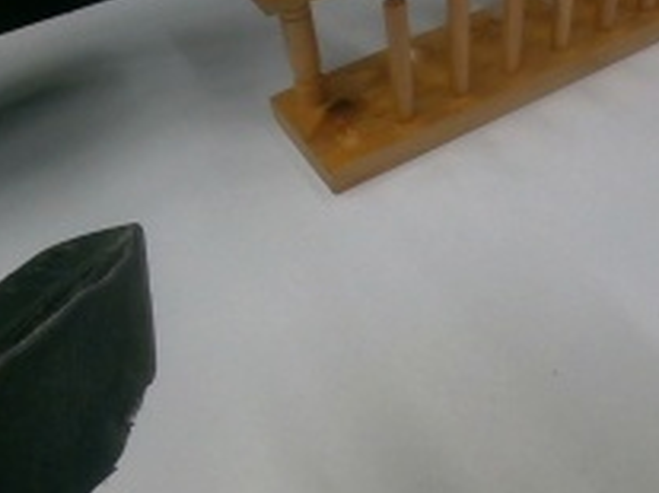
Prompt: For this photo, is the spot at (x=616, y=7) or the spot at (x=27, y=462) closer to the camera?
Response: The spot at (x=27, y=462).

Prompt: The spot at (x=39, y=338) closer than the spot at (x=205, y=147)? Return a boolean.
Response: True

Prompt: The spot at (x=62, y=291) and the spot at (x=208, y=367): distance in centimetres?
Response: 19.1cm.

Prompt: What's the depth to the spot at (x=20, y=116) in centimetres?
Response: 38.9cm.

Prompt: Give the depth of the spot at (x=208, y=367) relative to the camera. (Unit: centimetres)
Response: 26.1cm.

